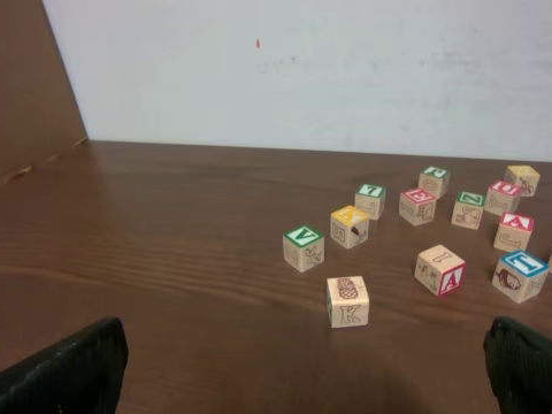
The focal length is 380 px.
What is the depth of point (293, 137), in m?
0.637
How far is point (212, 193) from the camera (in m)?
0.514
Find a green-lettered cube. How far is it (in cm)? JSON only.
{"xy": [304, 246], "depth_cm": 35.7}
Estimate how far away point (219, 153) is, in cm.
63.3
